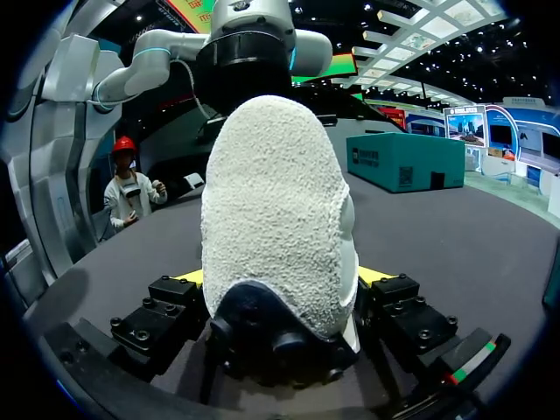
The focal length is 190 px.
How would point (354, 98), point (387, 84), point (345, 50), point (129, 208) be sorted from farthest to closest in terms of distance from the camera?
1. point (387, 84)
2. point (345, 50)
3. point (354, 98)
4. point (129, 208)

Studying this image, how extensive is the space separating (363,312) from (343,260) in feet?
0.137

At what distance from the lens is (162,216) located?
1.252 feet

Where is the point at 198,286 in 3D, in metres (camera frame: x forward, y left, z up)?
(0.081, 0.043, -0.043)

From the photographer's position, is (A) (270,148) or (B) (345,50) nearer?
(A) (270,148)

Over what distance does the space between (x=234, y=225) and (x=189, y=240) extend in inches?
9.16

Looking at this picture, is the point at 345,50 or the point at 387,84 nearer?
the point at 345,50

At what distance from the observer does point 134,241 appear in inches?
9.86

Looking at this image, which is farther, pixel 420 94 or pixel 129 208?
pixel 420 94

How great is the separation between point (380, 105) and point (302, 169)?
7264mm

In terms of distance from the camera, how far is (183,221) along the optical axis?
1.085ft

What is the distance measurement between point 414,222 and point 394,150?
200mm

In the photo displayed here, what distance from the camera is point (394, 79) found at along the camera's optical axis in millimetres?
4927

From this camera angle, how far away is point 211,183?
6.9cm

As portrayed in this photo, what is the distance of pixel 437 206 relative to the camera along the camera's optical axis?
26.6 centimetres

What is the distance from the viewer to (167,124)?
2.397 meters

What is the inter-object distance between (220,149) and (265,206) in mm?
29

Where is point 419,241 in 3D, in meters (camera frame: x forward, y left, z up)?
(0.178, -0.168, -0.049)

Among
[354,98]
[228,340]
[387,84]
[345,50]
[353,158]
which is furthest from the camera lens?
[387,84]

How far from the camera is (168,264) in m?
0.186

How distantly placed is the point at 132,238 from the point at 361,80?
7390 millimetres

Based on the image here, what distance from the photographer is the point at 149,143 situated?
2.464m

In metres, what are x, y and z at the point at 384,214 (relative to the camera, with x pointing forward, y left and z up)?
(0.272, -0.169, -0.021)
